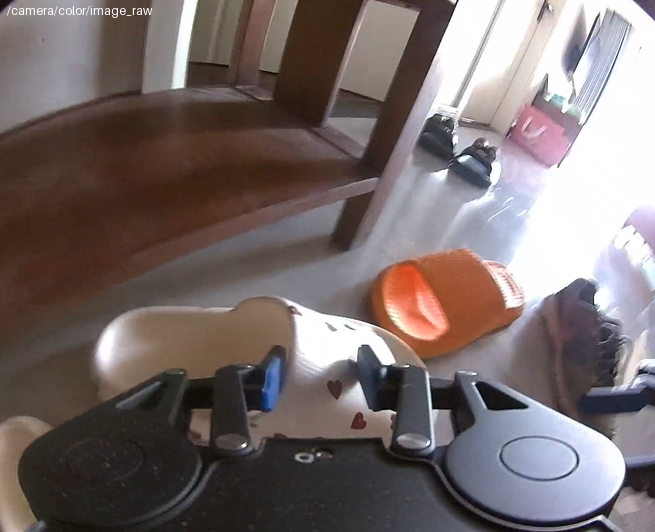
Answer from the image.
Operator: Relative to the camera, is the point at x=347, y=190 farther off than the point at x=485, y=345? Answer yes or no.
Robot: No.
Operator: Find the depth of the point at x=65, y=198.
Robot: The camera is 0.139 m from the point at x=65, y=198.
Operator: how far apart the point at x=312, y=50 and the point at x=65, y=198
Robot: 0.258 m
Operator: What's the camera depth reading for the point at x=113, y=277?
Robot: 0.124 m.
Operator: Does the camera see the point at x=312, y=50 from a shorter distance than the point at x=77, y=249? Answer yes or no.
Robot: No.
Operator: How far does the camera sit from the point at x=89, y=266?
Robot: It's 0.118 m away.
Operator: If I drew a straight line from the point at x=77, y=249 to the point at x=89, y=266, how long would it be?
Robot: Roughly 0.017 m.
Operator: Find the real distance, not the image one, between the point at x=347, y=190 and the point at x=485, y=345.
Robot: Close to 0.215 m.
